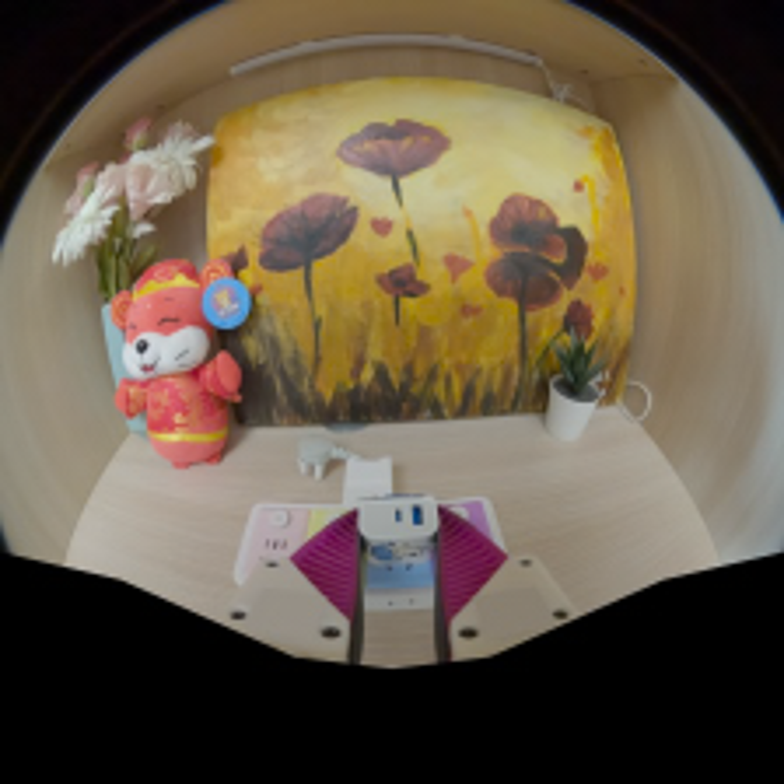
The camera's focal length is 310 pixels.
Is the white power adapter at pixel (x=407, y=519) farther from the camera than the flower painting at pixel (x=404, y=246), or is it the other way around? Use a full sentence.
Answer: In this photo, of the white power adapter at pixel (x=407, y=519) and the flower painting at pixel (x=404, y=246), the more distant one is the flower painting.
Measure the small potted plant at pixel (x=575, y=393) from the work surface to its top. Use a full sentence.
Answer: In this pose, the height of the small potted plant at pixel (x=575, y=393) is 4.8 inches.
